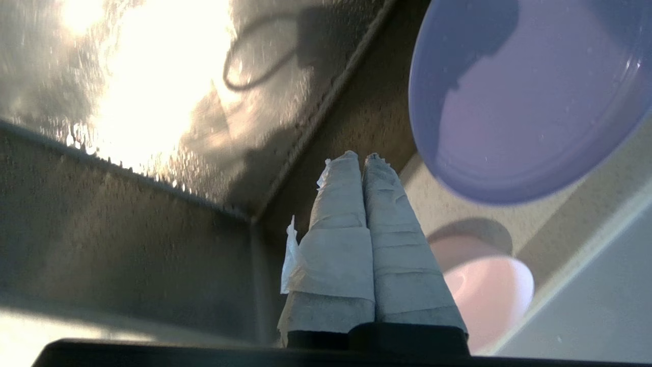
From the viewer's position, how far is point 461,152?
0.24m

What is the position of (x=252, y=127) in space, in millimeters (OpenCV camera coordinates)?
(-97, -76, 430)

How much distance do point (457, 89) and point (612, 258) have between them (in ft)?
0.69

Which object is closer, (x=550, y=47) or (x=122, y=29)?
(x=550, y=47)

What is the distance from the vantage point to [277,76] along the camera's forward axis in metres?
0.41

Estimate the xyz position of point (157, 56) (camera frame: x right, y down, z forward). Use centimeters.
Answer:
(-19.3, -14.7, 37.4)

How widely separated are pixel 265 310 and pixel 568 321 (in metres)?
0.29

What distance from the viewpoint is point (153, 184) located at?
1.406 feet

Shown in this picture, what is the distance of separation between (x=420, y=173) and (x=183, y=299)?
25.4 cm

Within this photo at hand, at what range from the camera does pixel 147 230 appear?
369mm

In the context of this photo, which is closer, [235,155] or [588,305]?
[588,305]

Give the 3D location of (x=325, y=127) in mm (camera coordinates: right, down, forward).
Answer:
(-1, -74, 420)

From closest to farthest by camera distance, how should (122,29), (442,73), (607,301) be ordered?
(442,73)
(607,301)
(122,29)

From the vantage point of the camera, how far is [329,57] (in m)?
0.41

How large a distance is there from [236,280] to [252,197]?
0.424ft

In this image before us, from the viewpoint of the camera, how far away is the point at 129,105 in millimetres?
389

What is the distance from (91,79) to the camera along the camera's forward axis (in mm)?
369

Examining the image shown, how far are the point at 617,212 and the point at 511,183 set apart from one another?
0.10 m

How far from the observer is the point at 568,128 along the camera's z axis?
250mm

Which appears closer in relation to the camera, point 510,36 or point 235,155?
point 510,36

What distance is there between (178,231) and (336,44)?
298 mm

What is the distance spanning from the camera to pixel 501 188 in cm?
25.6

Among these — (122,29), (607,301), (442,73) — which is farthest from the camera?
(122,29)
